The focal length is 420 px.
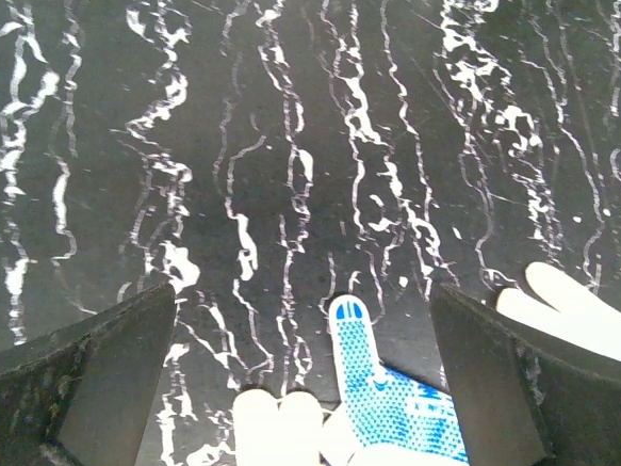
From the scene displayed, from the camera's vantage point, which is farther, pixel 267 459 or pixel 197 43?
pixel 197 43

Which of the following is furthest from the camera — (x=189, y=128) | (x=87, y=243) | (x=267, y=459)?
(x=189, y=128)

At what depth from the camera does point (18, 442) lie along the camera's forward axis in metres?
0.068

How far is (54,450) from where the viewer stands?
0.255ft

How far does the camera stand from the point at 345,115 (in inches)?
13.88

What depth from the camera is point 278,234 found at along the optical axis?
331mm

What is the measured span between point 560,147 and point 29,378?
39.9 cm

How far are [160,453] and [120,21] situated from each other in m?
0.354

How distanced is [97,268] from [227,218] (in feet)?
0.352

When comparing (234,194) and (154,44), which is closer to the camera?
(234,194)

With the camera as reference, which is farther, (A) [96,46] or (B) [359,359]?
(A) [96,46]

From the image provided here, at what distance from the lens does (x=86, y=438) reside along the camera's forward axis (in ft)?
0.293

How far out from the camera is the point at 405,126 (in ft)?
1.159

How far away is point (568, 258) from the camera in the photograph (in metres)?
0.337

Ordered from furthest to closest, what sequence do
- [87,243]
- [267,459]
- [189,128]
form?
[189,128] > [87,243] > [267,459]

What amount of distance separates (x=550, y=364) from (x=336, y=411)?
25.0cm

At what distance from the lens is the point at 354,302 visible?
0.316 m

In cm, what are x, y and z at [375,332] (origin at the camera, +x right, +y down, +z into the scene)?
(5.0, 7.6, 32.0)

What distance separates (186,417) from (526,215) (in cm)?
31.0

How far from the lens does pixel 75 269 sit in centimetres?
31.8

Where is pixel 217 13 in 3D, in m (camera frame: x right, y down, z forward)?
(-0.081, -0.192, 0.366)

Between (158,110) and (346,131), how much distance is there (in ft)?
0.518

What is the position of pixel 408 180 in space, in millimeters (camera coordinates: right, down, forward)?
(80, -43, 344)
